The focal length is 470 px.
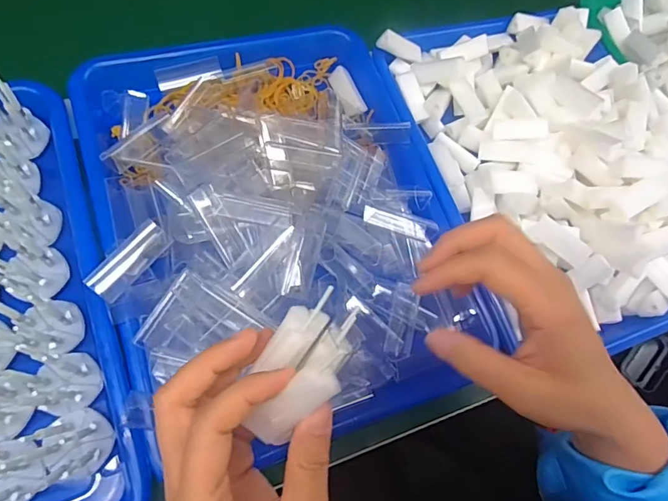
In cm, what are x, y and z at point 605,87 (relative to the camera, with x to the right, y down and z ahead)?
(26.6, -15.9, 44.8)

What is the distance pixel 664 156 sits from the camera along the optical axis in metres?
0.388

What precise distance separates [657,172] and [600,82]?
12.9 centimetres

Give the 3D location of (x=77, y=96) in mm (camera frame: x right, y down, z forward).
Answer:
(-195, -117, 363)

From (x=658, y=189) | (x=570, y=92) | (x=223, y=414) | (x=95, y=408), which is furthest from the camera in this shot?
(x=570, y=92)

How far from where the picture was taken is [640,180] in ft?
1.206

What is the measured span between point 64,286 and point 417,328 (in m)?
0.248

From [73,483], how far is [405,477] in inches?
9.33

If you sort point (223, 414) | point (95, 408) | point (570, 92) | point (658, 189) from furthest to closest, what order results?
point (570, 92) → point (658, 189) → point (95, 408) → point (223, 414)

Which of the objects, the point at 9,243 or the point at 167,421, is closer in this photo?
the point at 167,421

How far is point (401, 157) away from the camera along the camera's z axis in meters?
0.390

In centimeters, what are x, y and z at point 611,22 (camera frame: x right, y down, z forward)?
(29.5, -24.2, 48.6)

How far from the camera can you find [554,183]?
1.244ft

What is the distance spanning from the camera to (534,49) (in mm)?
433

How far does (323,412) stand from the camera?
0.218 m

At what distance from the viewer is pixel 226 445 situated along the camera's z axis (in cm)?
19.8

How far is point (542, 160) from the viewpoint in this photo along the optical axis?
1.308ft

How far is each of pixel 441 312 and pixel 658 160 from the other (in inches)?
9.05

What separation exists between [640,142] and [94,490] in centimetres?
49.4

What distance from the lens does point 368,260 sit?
34.5 centimetres

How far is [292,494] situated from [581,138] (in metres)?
0.361

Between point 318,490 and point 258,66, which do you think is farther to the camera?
point 258,66

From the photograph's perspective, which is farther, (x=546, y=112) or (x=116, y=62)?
(x=546, y=112)
